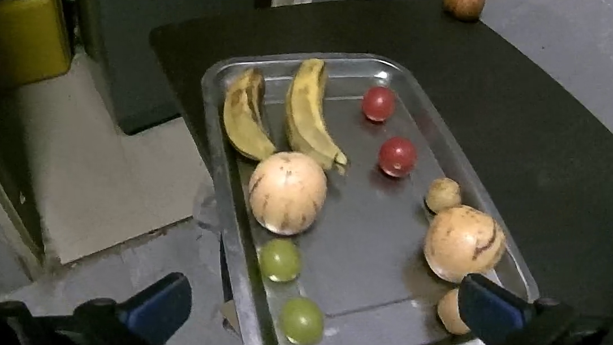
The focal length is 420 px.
If the aim is to nudge the small red fruit at (397, 157) so it ends up further from the green round fruit at (299, 315), should the gripper contact the small red fruit at (397, 157) on its right or left side from the camera's perspective?
Answer: left
Going to the small red fruit at (397, 157) after the green round fruit at (299, 315), would the gripper head left or right?
Answer: right
